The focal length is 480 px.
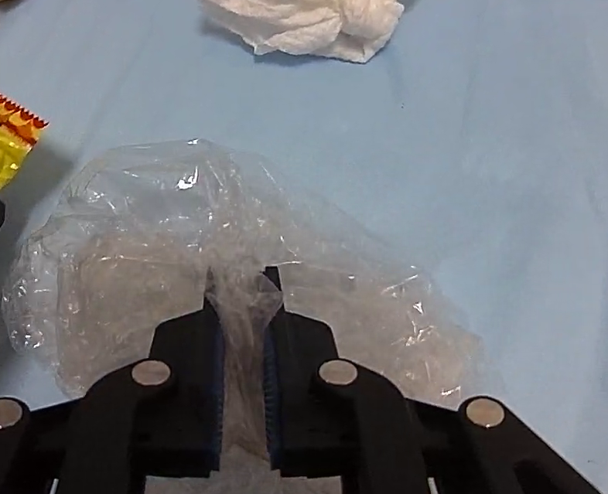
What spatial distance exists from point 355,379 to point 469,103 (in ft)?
0.525

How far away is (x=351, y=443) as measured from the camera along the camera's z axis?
7.4cm

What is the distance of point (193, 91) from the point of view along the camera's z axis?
0.673 ft

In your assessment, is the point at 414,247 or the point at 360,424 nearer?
the point at 360,424

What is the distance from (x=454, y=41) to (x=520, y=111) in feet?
0.158

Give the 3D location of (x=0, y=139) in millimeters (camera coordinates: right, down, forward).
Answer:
(-110, -36, 145)

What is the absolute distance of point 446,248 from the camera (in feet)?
0.598

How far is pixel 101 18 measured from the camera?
222 mm

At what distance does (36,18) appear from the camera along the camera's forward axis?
0.225m

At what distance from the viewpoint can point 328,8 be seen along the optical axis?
0.186m

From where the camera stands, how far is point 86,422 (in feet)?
0.219

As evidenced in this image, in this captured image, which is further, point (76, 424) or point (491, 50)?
point (491, 50)

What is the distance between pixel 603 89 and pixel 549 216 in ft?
0.283

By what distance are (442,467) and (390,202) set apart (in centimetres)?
12.6

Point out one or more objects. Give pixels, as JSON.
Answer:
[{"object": "crumpled clear plastic bag", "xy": [164, 253]}]

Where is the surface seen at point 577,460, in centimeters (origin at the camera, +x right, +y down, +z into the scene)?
(11.2, 9.0, 15.6)

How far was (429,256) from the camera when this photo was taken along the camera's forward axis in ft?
0.597

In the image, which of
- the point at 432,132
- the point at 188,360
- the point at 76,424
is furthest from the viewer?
the point at 432,132
